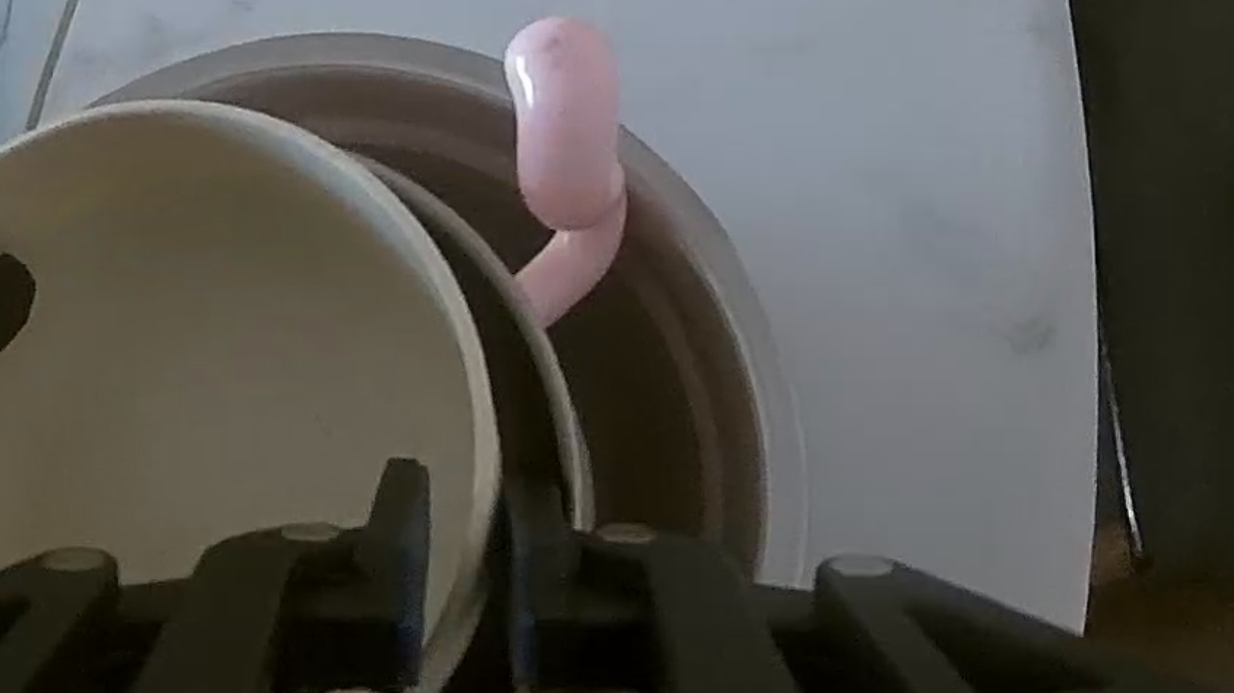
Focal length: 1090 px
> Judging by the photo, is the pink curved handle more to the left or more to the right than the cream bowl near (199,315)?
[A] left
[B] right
[B] right
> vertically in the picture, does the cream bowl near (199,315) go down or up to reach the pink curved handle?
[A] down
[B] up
[B] up
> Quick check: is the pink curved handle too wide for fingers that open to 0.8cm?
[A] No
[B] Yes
[B] Yes
